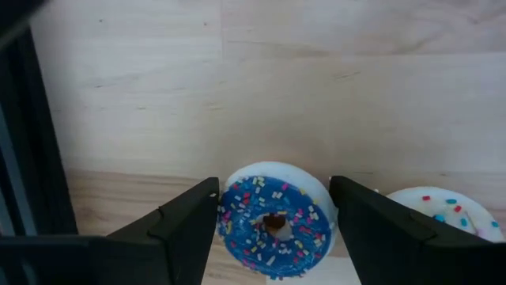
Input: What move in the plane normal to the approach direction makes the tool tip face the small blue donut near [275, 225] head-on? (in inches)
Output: 0.1 inches left / 0.4 inches down
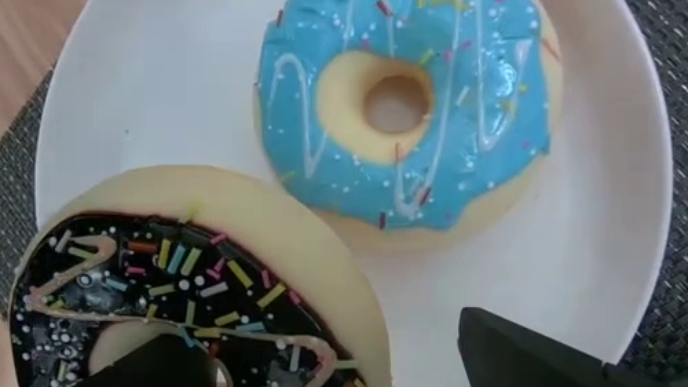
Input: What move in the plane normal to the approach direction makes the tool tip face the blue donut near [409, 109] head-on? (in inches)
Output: 0.7 inches right / 1.9 inches up
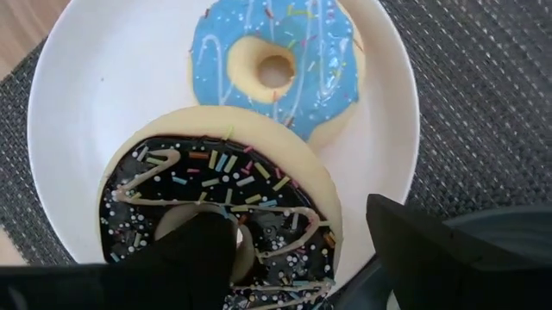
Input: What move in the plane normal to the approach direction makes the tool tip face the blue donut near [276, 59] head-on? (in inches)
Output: 0.4 inches left / 2.1 inches up
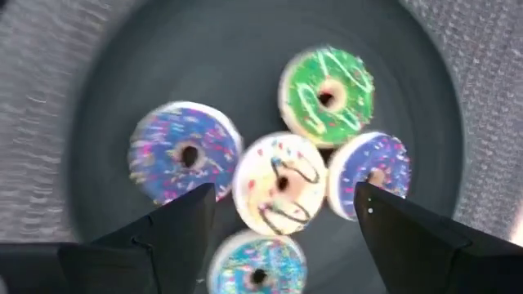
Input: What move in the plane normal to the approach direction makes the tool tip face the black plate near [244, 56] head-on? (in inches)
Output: 0.8 inches left / 2.1 inches up
